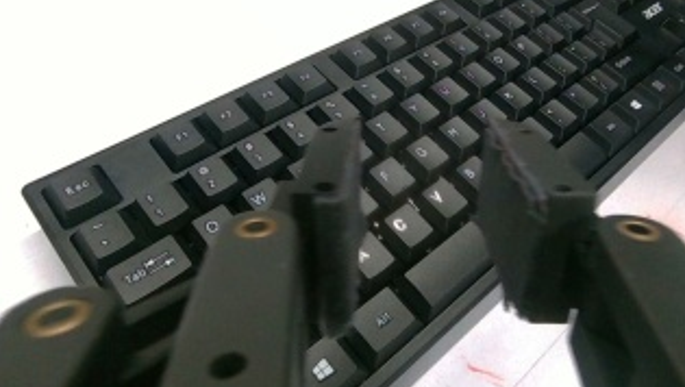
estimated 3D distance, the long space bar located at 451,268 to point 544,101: 10cm
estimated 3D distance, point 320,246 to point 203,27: 21cm
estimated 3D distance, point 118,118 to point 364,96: 11cm
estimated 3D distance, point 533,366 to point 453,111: 11cm
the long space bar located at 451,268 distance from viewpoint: 16cm
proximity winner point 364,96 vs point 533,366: point 533,366
